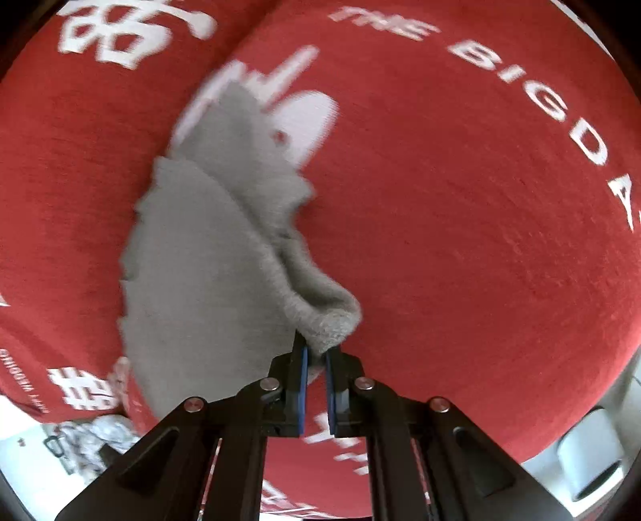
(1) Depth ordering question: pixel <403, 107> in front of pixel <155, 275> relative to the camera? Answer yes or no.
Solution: Yes
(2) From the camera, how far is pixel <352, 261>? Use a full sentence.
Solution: From the viewpoint of this photo, pixel <352, 261> is 14.4 centimetres away.
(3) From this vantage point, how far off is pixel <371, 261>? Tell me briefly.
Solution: The scene depth at pixel <371, 261> is 13.9 centimetres.
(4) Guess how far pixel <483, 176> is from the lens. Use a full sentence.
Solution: In this image, the depth of pixel <483, 176> is roughly 10.5 centimetres.
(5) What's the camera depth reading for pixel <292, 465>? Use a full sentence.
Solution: From where the picture was taken, pixel <292, 465> is about 19.7 centimetres away.
